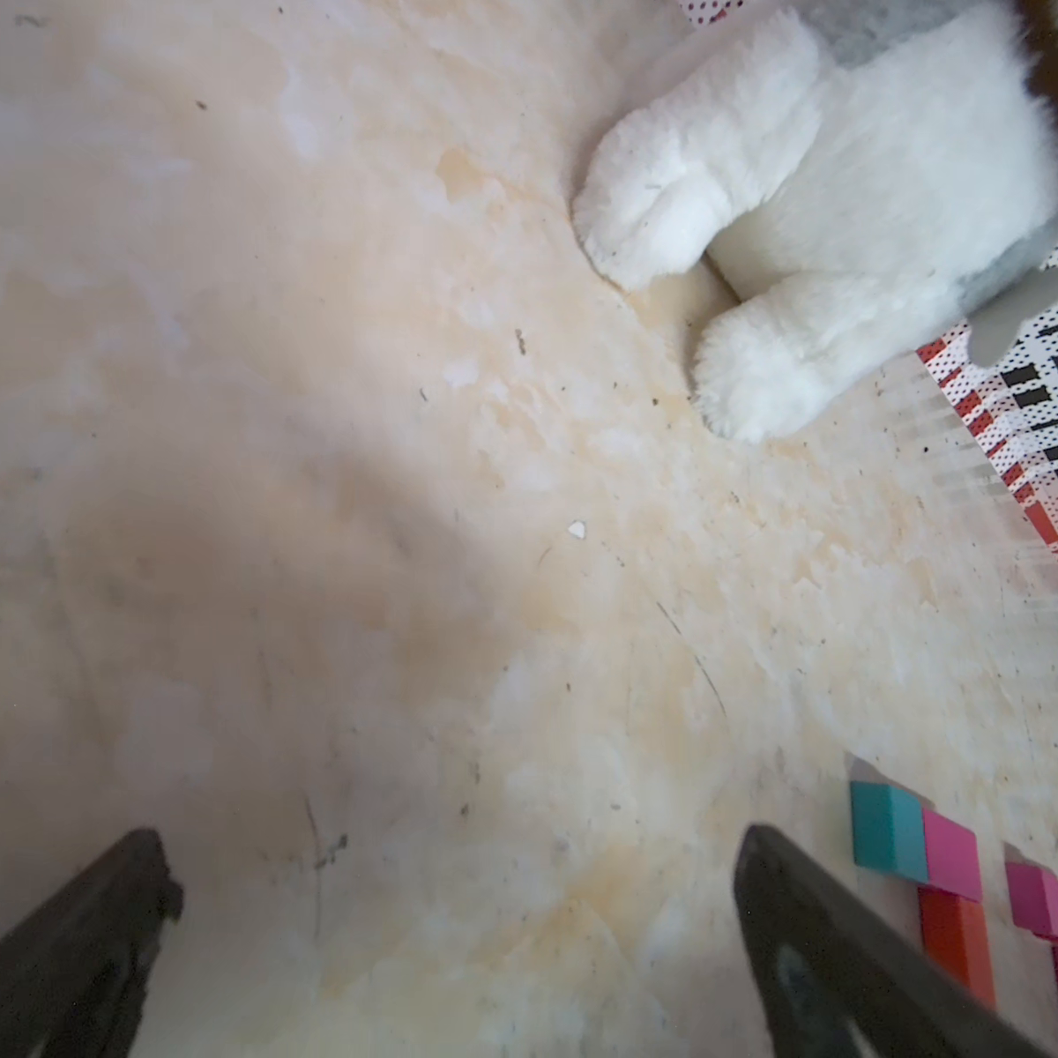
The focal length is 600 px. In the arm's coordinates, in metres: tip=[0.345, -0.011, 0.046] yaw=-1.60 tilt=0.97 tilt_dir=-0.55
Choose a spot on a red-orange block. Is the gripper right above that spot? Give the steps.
Red-orange block: pixel (952, 920)
Going straight down, the gripper lands at: (345, 833)
Offset right in the image ≈ 0.281 m
Offset up in the image ≈ -0.051 m
Image right, in the arm's axes = (cos(yaw), sin(yaw)) = (cos(-1.60), sin(-1.60)) = (-0.029, -1.000)
Image up, in the arm's axes = (-sin(yaw), cos(yaw)) = (1.000, -0.029)
Move = offset right × image right + offset up × image up = 0.281 × (-0.029, -1.000) + (-0.051) × (1.000, -0.029) = (-0.059, -0.280) m
New position = tip + move = (0.345, -0.011) + (-0.059, -0.280) = (0.286, -0.291) m
Length of the move = √((-0.059)² + (-0.280)²) = 0.286 m
Lined up (within 0.02 m)? 0.286 ≥ 0.02, so no
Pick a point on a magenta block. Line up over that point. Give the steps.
Magenta block: pixel (1034, 890)
Going straight down, the gripper lands at: (345, 833)
Offset right in the image ≈ 0.409 m
Offset up in the image ≈ -0.056 m
Image right, in the arm's axes = (cos(yaw), sin(yaw)) = (cos(-1.60), sin(-1.60)) = (-0.029, -1.000)
Image up, in the arm's axes = (-sin(yaw), cos(yaw)) = (1.000, -0.029)
Move = offset right × image right + offset up × image up = 0.409 × (-0.029, -1.000) + (-0.056) × (1.000, -0.029) = (-0.068, -0.407) m
New position = tip + move = (0.345, -0.011) + (-0.068, -0.407) = (0.277, -0.418) m
Length of the move = √((-0.068)² + (-0.407)²) = 0.413 m
Lined up before the move (within 0.02 m)? 0.413 ≥ 0.02, so no
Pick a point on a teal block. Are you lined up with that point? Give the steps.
Teal block: pixel (888, 824)
Going straight down, the gripper lands at: (345, 833)
Offset right in the image ≈ 0.229 m
Offset up in the image ≈ -0.012 m
Image right, in the arm's axes = (cos(yaw), sin(yaw)) = (cos(-1.60), sin(-1.60)) = (-0.029, -1.000)
Image up, in the arm's axes = (-sin(yaw), cos(yaw)) = (1.000, -0.029)
Move = offset right × image right + offset up × image up = 0.229 × (-0.029, -1.000) + (-0.012) × (1.000, -0.029) = (-0.019, -0.229) m
New position = tip + move = (0.345, -0.011) + (-0.019, -0.229) = (0.326, -0.240) m
Length of the move = √((-0.019)² + (-0.229)²) = 0.230 m
Lined up (within 0.02 m)? 0.230 ≥ 0.02, so no
